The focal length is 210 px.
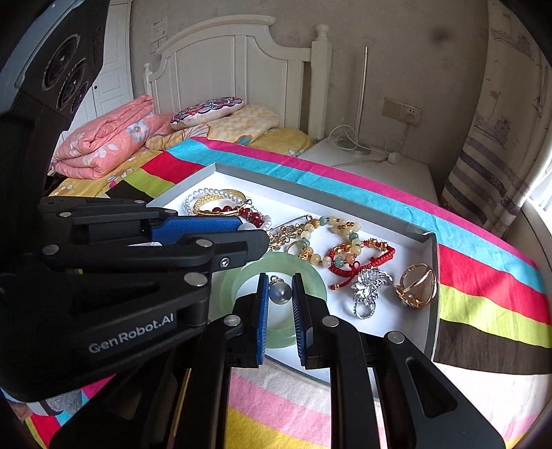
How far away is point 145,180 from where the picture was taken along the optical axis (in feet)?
1.034

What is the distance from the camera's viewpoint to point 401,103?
68.1 cm

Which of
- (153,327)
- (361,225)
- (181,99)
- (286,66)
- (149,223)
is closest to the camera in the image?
(153,327)

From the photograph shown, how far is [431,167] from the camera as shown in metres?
0.765

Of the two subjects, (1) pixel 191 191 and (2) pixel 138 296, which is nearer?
(2) pixel 138 296

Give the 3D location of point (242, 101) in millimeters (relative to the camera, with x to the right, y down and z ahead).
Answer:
(-175, -624, 906)

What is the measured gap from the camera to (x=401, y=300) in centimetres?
15.5

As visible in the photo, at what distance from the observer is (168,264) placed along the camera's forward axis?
0.207 feet

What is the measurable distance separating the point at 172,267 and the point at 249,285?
0.363 feet

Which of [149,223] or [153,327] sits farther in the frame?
[149,223]

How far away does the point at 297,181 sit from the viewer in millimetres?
300

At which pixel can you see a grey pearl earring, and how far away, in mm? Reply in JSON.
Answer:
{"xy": [279, 293], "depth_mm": 113}

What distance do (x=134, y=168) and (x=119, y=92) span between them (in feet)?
4.998

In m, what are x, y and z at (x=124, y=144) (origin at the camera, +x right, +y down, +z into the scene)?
(-0.751, -0.412, 0.782)

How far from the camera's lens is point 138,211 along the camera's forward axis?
9.7cm

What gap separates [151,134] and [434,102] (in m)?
1.399

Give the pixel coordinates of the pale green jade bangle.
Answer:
(311, 273)

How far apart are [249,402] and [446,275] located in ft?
0.733

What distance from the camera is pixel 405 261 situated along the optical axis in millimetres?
186
